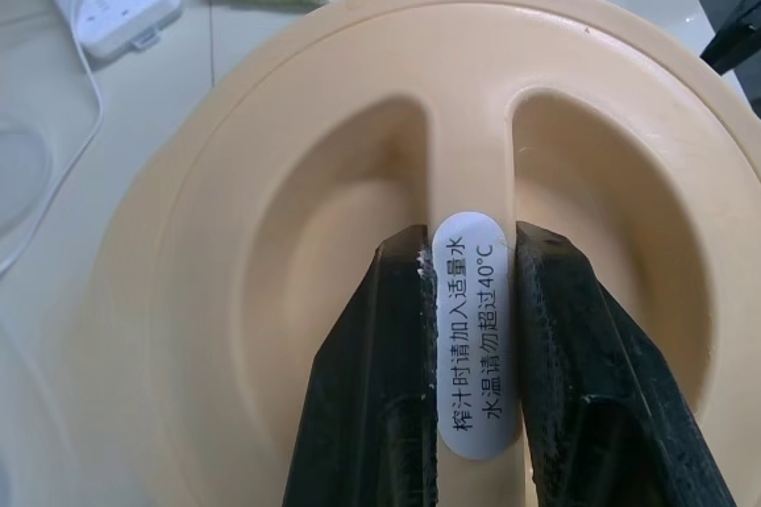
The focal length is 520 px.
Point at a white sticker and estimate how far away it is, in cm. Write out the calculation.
Position in the image: (477, 382)
Edges: (470, 212), (479, 458)
Apparent span = √((479 − 470)² + (458 − 212)²) = 246 px
True span ≈ 4.0 cm
Depth = focal length × true span ÷ apparent span = 520 × 4.0 ÷ 246 = 8.5 cm
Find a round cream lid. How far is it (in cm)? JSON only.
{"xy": [418, 102], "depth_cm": 10.5}
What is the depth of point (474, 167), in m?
0.10
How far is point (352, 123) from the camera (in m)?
0.11
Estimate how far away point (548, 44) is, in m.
0.11
